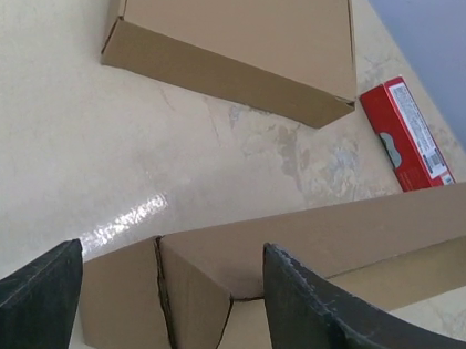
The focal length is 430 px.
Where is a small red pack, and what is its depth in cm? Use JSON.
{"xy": [390, 106], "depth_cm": 51.5}
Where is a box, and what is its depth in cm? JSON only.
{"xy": [225, 10], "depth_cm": 40.9}
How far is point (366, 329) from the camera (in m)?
0.077
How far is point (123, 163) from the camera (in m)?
0.389
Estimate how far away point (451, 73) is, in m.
0.640
